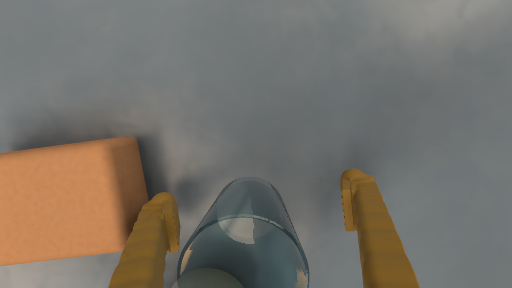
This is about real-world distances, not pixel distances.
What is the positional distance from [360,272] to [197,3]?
0.300m

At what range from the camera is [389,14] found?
228mm

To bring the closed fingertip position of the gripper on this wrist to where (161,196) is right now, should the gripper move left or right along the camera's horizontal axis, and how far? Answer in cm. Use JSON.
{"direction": "left", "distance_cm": 8.1}

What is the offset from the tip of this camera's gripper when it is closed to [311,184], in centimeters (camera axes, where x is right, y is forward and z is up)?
(5.1, 2.0, 1.3)

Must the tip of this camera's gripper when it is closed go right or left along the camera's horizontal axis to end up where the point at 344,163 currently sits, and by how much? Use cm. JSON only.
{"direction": "right", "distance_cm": 8.1}

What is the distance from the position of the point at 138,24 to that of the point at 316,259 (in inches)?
11.00

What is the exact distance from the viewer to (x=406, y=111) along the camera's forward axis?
0.780ft

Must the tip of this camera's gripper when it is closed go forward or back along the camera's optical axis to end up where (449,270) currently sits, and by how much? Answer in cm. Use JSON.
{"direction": "forward", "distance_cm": 2.8}

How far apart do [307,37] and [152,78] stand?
146 mm

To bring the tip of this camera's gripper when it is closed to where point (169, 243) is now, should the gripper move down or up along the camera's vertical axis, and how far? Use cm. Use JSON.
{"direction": "down", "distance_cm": 2.2}

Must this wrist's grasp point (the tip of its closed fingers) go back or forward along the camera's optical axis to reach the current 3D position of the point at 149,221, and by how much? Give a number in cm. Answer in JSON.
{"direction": "back", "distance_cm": 5.1}

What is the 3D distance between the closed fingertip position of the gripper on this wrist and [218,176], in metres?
0.048

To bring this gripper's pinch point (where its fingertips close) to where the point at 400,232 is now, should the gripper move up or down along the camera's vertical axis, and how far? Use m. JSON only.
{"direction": "down", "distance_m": 0.035}

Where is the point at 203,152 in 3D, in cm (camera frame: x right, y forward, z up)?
(-5.0, 24.5, -0.8)

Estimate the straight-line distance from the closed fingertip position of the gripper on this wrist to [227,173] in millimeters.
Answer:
43

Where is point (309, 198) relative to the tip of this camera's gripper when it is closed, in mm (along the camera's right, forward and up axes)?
(49, 21, -1)

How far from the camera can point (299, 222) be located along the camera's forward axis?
25.2 cm

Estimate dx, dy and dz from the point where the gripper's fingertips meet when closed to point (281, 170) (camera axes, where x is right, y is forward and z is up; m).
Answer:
(0.022, 0.018, 0.026)

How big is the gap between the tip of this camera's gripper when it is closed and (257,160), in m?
0.040

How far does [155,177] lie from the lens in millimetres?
249
